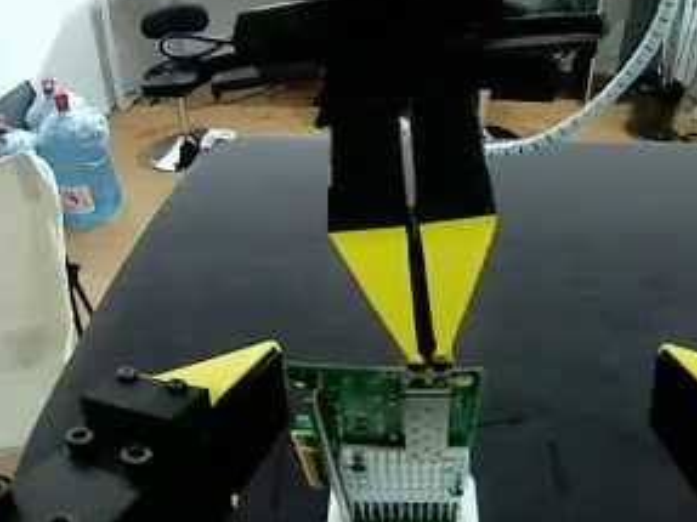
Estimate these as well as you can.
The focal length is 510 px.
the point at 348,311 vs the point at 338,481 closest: point at 338,481
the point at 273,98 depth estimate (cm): 266.2
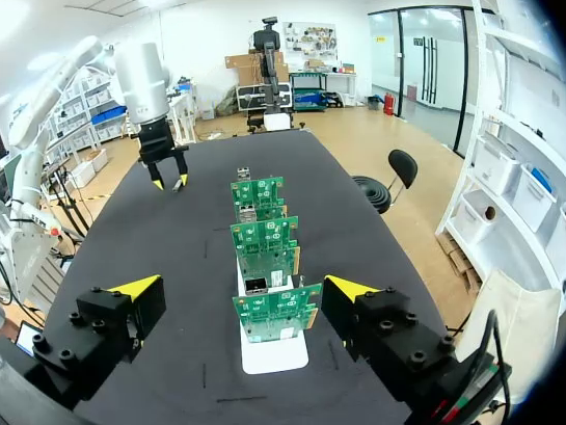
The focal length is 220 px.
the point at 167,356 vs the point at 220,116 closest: point at 167,356
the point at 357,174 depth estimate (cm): 194.9
